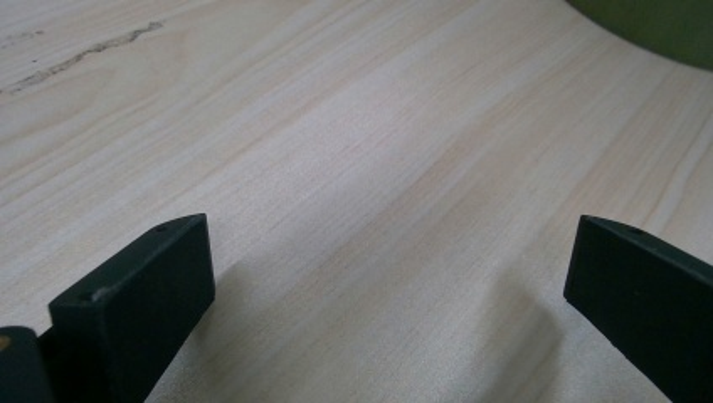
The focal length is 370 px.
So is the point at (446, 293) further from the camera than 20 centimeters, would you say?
No.
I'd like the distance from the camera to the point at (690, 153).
It's roughly 0.133 meters from the lens.
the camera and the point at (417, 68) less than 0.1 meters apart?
No.
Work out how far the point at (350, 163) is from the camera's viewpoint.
Roughly 0.123 meters from the viewpoint.
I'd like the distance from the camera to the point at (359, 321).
Looks like 0.099 meters.
